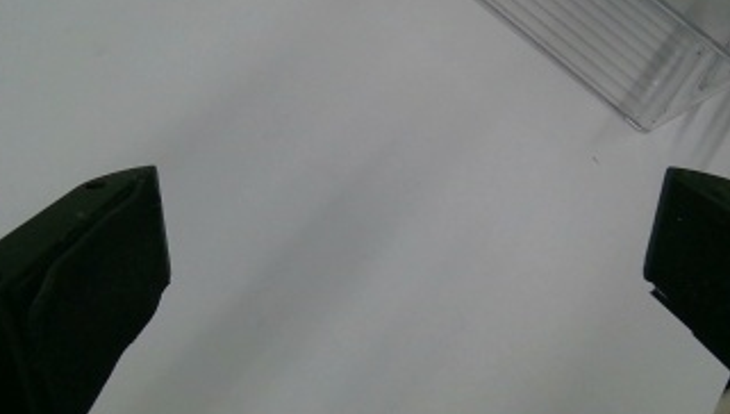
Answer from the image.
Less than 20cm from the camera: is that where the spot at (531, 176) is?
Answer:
nope
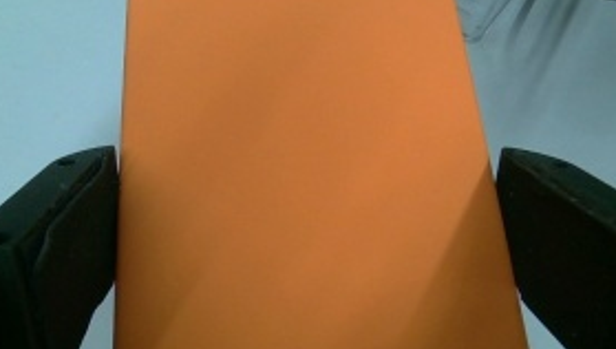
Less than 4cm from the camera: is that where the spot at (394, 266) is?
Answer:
nope
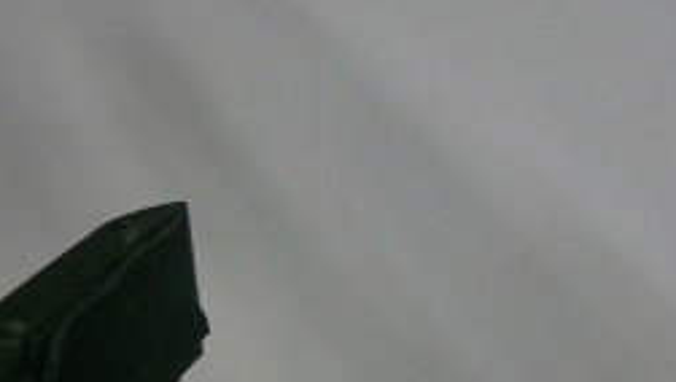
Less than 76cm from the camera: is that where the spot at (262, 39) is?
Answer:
yep
